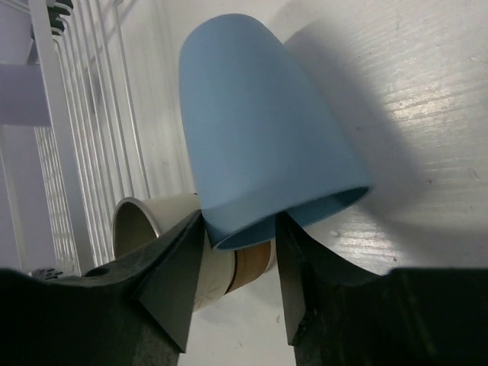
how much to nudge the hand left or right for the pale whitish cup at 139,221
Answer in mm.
Left: 68 millimeters
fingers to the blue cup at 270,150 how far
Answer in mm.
48 millimeters
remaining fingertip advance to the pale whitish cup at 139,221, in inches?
0.9 inches
